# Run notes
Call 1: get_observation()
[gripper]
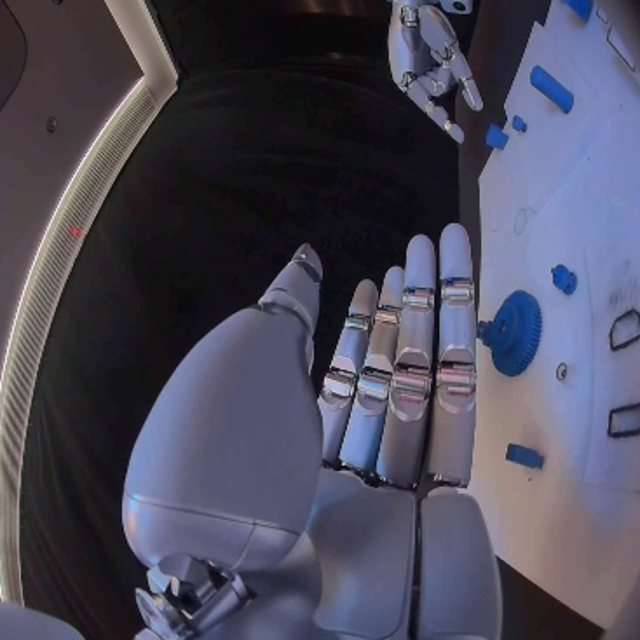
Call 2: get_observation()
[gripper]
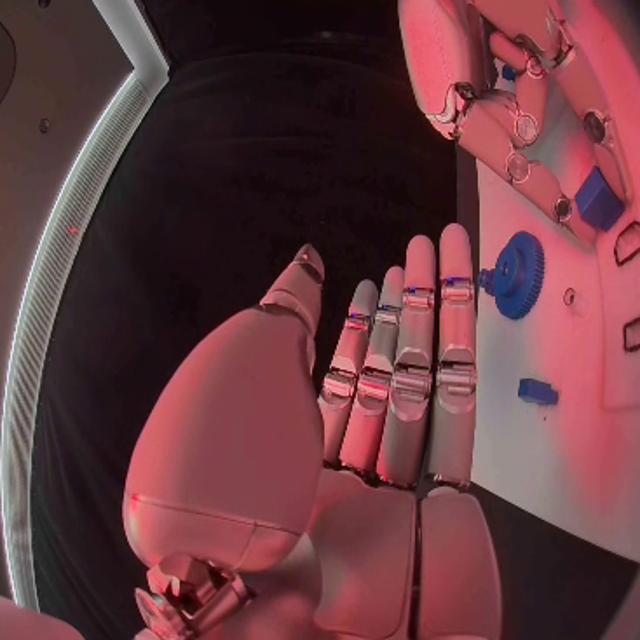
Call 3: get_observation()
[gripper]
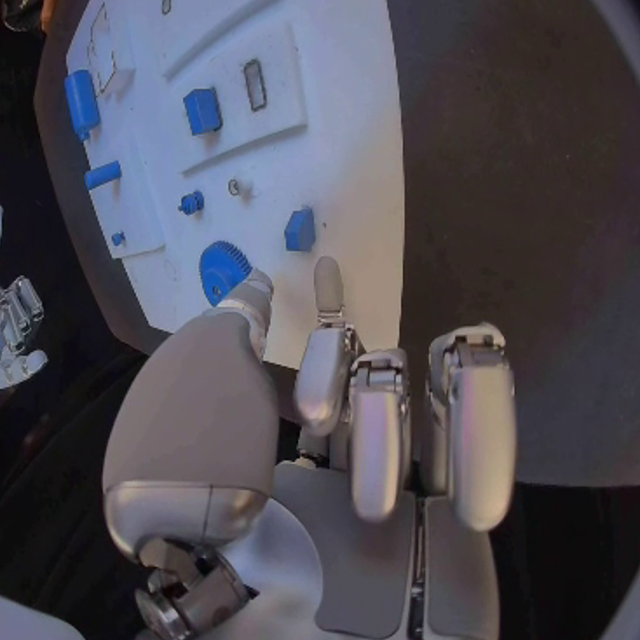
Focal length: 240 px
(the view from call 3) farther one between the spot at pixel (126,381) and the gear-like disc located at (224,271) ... spot at pixel (126,381)
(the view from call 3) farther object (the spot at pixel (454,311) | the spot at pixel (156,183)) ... spot at pixel (156,183)
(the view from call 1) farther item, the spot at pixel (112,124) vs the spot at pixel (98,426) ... spot at pixel (112,124)
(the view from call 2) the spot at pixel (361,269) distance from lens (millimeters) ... 570
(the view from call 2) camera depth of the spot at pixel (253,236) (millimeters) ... 605
